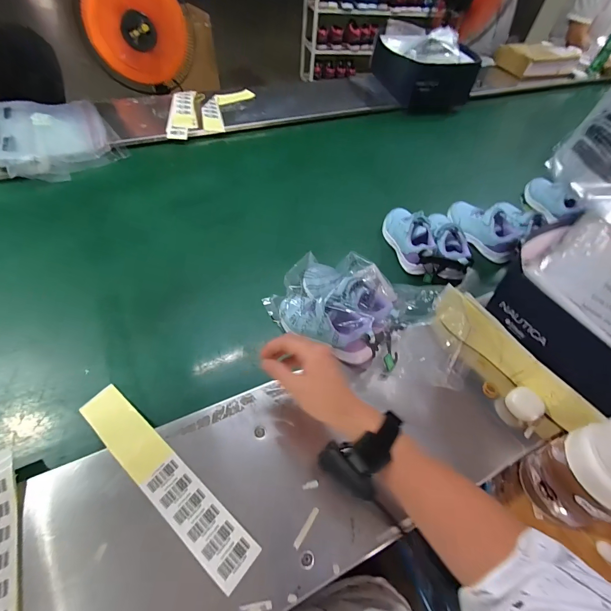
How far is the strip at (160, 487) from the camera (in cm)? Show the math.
Endpoints: (97, 393), (245, 574)
True size: about 29.8 cm
Apparent size = sqrt((245 - 97)^2 + (574 - 393)^2) = 234 px
Focal length: about 310 px
Depth = focal length * true size / apparent size = 310 * 29.8 / 234 = 39.5 cm
